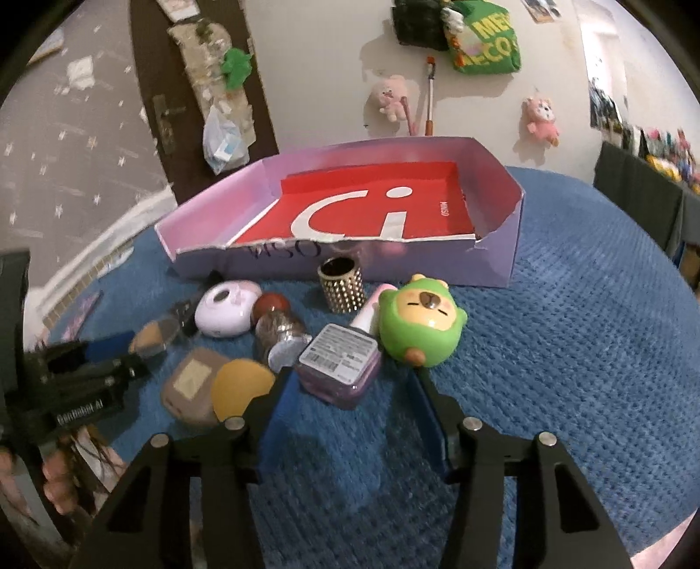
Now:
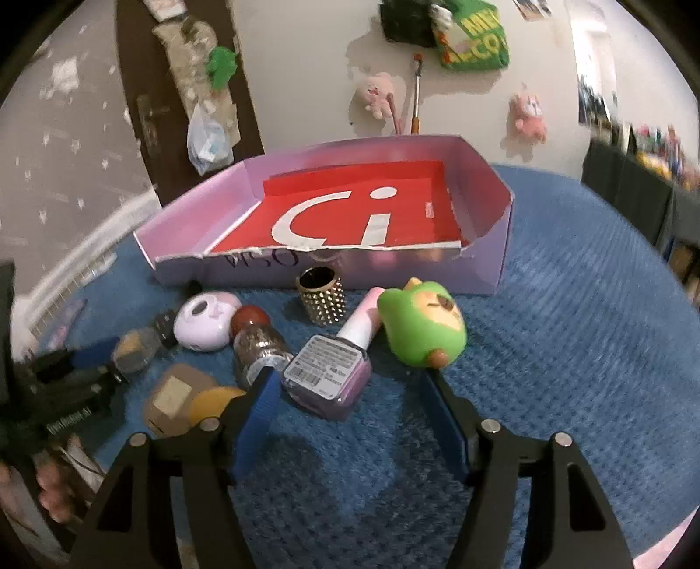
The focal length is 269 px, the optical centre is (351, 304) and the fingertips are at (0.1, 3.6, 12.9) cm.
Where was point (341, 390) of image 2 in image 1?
[359, 375]
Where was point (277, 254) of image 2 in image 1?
[300, 245]
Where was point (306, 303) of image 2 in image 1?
[327, 291]
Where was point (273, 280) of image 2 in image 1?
[293, 271]
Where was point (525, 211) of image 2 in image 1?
[536, 210]
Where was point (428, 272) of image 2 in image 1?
[444, 263]
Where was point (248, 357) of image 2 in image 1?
[270, 339]
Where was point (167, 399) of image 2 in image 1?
[186, 381]
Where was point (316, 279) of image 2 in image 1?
[336, 268]
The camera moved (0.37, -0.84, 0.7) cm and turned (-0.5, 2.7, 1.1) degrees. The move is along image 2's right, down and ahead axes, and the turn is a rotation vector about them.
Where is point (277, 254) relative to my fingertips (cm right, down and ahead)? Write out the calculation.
In image 1: (300, 245)
Lens distortion: small
Without the rotation = (300, 245) rotated by (0.5, -2.7, -1.1) degrees = (285, 243)
Disparity in y = 243 - 254 = -11 px
Pixels from centre = 243 - 304 = -61 px
Depth = (focal length * move down - pixels from centre * move ahead) / disparity = (269 * (-0.84) - (-61) * 0.7) / (-11) = (-225.96 - (-42.7)) / (-11) = -183.26 / (-11) = 16.7 cm
Right of the camera: about -4.7 cm
Down from the camera: about -3.2 cm
Offset = (right, down, depth) - fingertips = (-4.7, -3.2, 16.7) - (0.1, 3.6, 12.9) = (-4.8, -6.8, 3.8) cm
Would closing now pinch that exact spot? no
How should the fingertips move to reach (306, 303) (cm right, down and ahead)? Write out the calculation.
In image 1: (327, 291)
Lens distortion: small
Without the rotation = (327, 291) rotated by (0.5, -2.7, -1.1) degrees = (314, 289)
Disparity in y = 289 - 303 = -14 px
Pixels from centre = 289 - 304 = -15 px
Depth = (focal length * move down - pixels from centre * move ahead) / disparity = (269 * (-0.84) - (-15) * 0.7) / (-14) = (-225.96 - (-10.5)) / (-14) = -215.46 / (-14) = 15.4 cm
Right of the camera = (x - centre x) * depth / focal length = (306 - 351) * 15.4 / 269 = -2.6 cm
Down from the camera = (y - centre y) * depth / focal length = (303 - 304) * 15.4 / 269 = -0.1 cm
Offset = (right, down, depth) - fingertips = (-2.6, -0.1, 15.4) - (0.1, 3.6, 12.9) = (-2.7, -3.7, 2.5) cm
Would closing now pinch that exact spot? no
